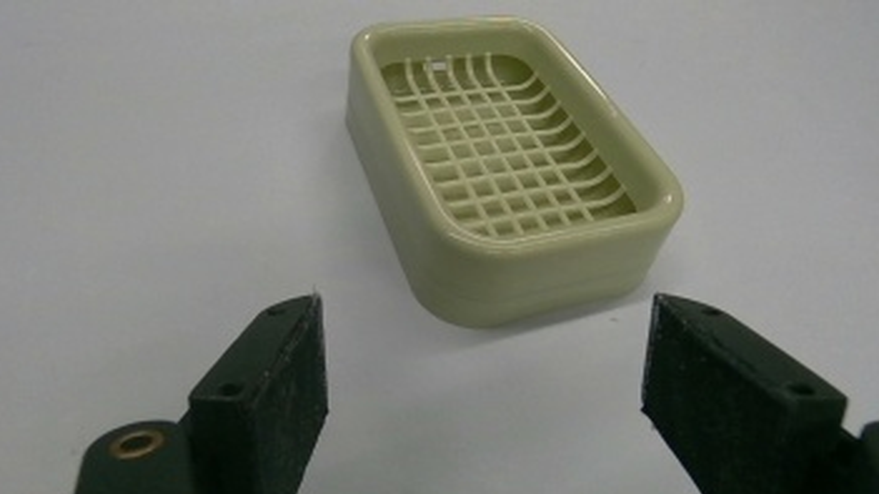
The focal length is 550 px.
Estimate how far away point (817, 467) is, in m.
0.07
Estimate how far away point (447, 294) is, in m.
0.16
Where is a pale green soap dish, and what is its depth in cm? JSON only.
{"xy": [529, 194], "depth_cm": 18.1}
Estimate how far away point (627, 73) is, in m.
0.26
